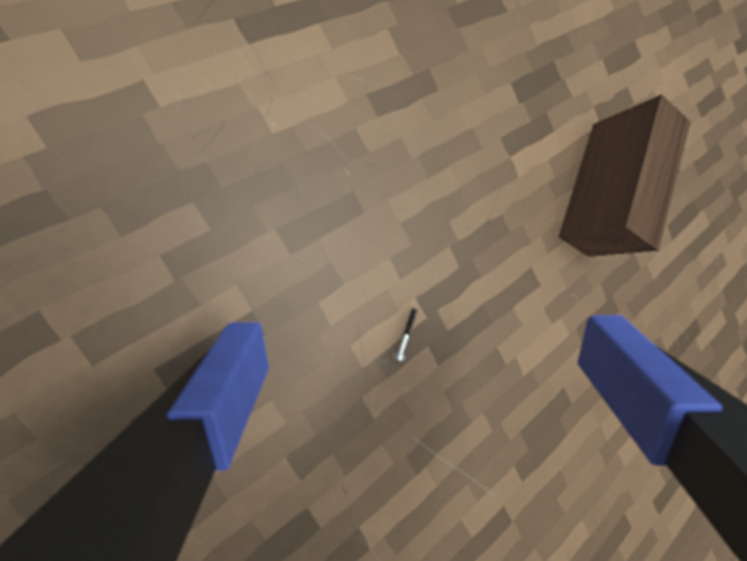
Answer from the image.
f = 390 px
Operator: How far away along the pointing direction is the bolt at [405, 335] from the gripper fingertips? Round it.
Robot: 0.04 meters
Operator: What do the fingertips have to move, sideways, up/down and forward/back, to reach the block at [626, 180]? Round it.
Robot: right by 0.10 meters; up by 0.03 meters; forward by 0.09 meters
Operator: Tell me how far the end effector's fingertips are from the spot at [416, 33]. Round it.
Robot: 0.14 meters
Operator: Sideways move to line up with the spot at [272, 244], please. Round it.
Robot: left by 0.05 meters
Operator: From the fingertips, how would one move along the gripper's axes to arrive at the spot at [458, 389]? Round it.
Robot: right by 0.02 meters; down by 0.06 meters; forward by 0.04 meters
